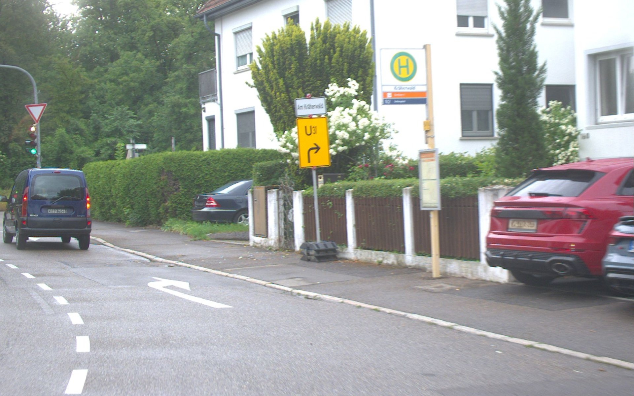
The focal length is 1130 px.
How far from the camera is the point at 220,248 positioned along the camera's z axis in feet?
82.4

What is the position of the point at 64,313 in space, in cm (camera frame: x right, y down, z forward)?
(-290, 137, 1308)

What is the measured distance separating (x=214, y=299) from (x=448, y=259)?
3.74 metres

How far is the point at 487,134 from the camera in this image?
105ft

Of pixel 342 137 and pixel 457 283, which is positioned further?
pixel 342 137

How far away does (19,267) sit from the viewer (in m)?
19.8

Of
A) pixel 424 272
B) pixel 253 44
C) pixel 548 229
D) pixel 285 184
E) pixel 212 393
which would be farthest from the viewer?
pixel 253 44

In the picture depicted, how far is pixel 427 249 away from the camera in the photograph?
1782cm

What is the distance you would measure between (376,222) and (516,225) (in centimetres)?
638

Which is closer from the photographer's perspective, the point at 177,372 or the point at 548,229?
the point at 177,372

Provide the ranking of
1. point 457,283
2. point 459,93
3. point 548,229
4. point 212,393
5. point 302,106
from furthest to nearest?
1. point 459,93
2. point 302,106
3. point 457,283
4. point 548,229
5. point 212,393

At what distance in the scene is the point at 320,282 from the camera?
16892mm

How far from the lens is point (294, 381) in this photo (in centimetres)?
871

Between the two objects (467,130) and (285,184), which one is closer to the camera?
(285,184)

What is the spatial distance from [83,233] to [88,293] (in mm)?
10057

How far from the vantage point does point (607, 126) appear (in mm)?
23036

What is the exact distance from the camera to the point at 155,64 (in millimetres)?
75041

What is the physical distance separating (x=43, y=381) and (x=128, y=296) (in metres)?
6.41

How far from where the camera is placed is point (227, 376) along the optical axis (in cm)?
887

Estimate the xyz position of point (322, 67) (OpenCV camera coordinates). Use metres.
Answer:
(0.16, -2.62, 23.63)

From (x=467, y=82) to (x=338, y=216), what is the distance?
11821 mm

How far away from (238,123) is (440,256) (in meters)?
24.1

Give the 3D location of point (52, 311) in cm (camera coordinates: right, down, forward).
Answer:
(-312, 138, 1342)
